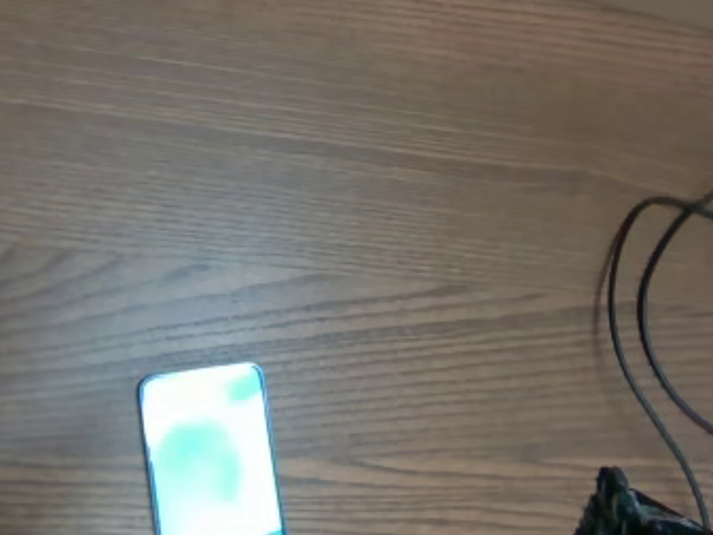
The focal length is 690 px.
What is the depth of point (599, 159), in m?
0.555
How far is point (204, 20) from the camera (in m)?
0.472
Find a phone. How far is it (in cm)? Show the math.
Pixel: (204, 407)
Endpoints: (156, 516), (277, 499)
Apparent span = √((277 − 156)² + (516 − 499)²) = 122 px
Actual span ≈ 7.3 cm
Distance = focal length × actual span / apparent span = 690 × 7.3 / 122 = 41.3 cm
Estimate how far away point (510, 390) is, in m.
0.488
